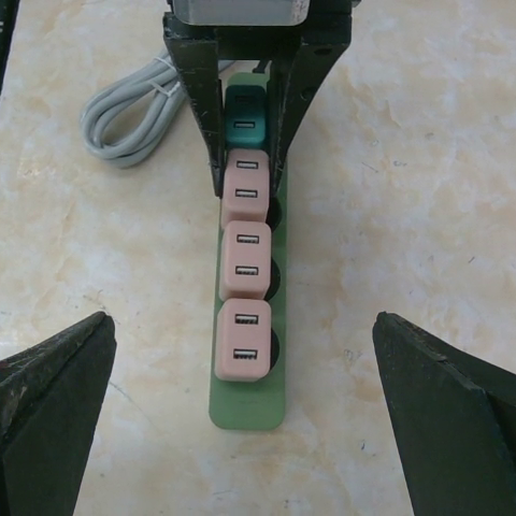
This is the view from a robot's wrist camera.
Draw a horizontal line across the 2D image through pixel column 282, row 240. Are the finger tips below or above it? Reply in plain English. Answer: In the 2D image, the finger tips are below pixel column 282, row 240.
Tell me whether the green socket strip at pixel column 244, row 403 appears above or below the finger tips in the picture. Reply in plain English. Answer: The green socket strip at pixel column 244, row 403 appears below the finger tips in the picture.
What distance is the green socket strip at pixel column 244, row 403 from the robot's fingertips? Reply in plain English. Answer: The straight-line distance between the gripper tips and the green socket strip at pixel column 244, row 403 is 16 cm.
